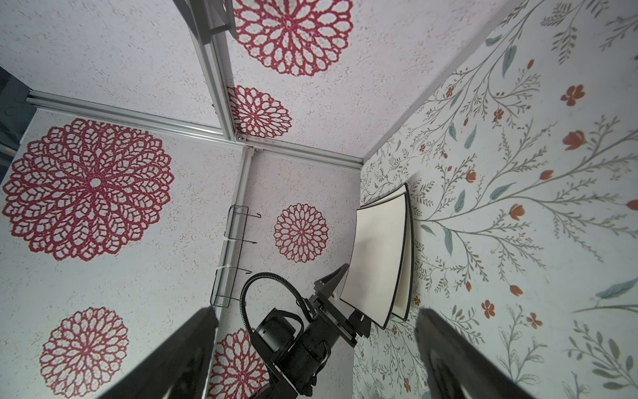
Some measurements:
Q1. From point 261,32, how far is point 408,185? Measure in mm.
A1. approx 376 millimeters

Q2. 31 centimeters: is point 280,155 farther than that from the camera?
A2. yes

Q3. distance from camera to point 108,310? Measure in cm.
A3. About 54.5 centimeters from the camera.

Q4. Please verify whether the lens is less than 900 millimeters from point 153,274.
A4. yes

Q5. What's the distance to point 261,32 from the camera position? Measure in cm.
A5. I'd say 38.2 centimeters.

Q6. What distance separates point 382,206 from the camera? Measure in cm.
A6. It's roughly 48.3 centimeters from the lens.

